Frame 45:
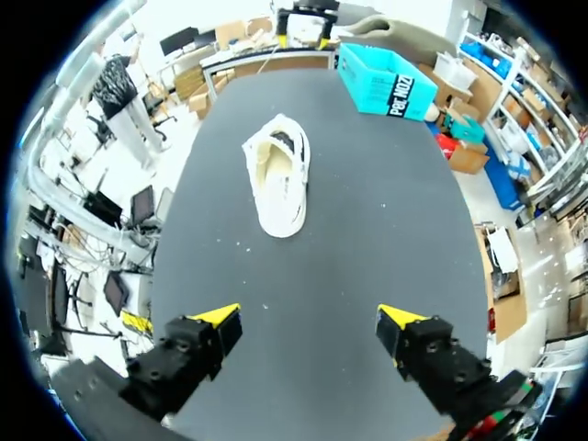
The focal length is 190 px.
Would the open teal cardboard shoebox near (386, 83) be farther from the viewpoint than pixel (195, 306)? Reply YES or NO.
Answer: YES
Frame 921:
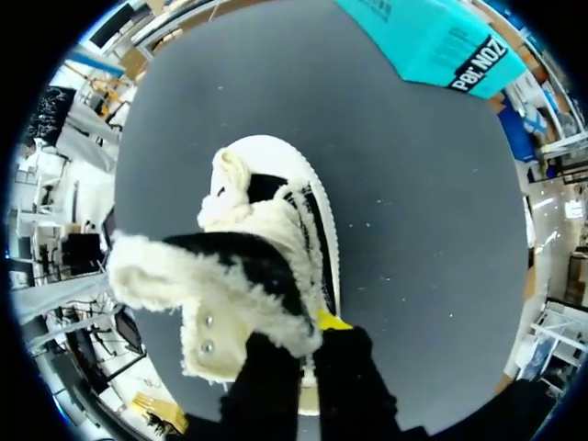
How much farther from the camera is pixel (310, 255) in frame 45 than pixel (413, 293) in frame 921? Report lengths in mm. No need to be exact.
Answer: 132
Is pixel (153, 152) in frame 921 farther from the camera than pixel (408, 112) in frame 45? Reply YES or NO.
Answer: NO
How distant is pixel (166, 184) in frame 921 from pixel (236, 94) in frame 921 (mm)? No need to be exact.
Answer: 142
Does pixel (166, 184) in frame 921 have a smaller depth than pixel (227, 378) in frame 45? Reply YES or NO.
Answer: YES
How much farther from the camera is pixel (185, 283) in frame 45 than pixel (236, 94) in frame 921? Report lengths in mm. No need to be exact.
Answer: 107
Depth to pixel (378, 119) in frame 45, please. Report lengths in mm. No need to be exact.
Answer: 441
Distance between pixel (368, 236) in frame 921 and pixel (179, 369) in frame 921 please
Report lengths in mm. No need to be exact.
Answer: 315
